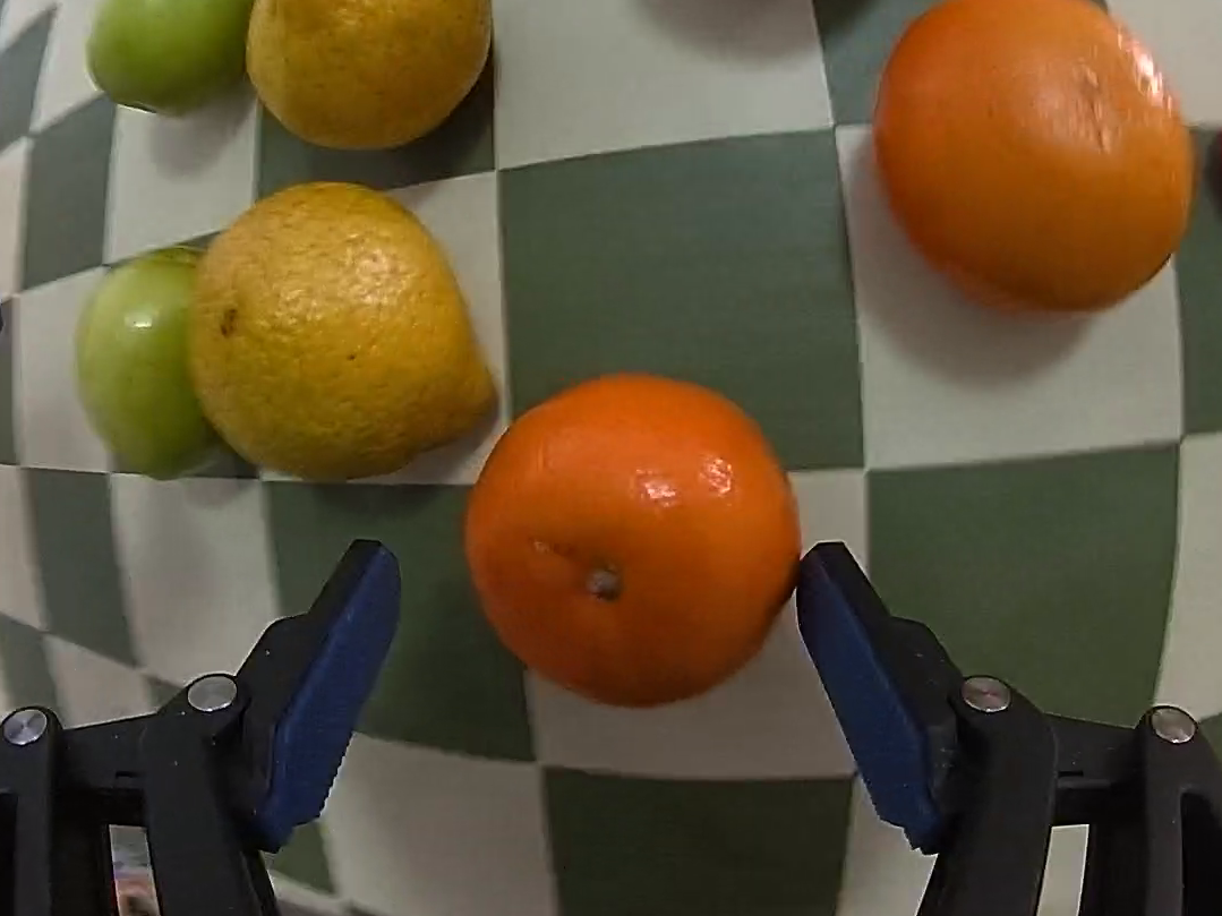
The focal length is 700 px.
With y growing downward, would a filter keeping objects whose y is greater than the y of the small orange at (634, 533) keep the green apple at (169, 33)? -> no
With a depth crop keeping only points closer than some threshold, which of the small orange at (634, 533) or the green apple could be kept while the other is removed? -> the small orange
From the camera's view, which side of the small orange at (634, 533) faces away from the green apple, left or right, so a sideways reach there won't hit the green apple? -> right
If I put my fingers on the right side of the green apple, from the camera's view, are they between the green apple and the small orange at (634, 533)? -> yes
